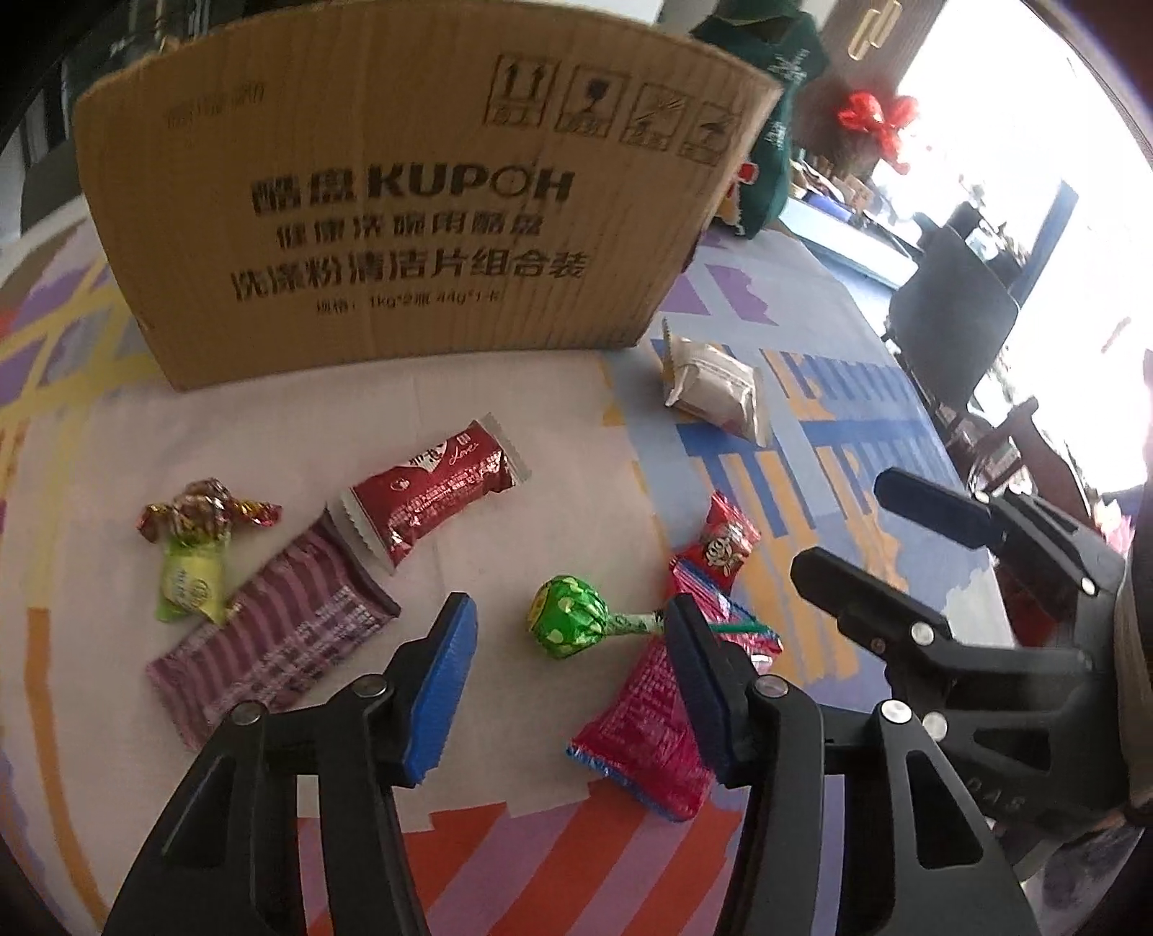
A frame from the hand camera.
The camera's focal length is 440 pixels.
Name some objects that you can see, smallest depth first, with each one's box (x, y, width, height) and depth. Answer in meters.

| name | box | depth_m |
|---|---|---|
| purple striped snack packet | [146, 510, 255, 240] | 0.120 |
| pink candy packet | [567, 634, 213, 188] | 0.120 |
| green wrapped candy | [527, 575, 136, 84] | 0.127 |
| small red wrapped candy | [339, 414, 190, 158] | 0.133 |
| small red wrapped candy | [670, 490, 91, 105] | 0.162 |
| silver snack packet | [662, 319, 108, 129] | 0.185 |

